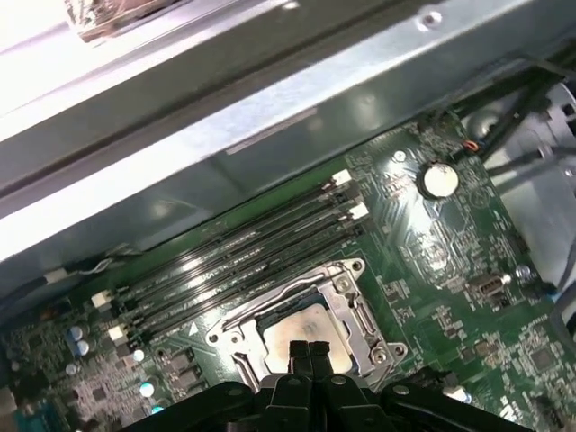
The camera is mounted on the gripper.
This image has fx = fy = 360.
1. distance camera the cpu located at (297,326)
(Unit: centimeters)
20.2 centimeters
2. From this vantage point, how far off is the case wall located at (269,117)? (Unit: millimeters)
64 millimeters
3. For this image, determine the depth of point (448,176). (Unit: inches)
8.2 inches
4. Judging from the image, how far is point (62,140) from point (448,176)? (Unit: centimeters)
19.8 centimeters
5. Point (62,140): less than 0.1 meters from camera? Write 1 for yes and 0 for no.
1
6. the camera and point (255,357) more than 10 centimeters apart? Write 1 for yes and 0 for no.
1
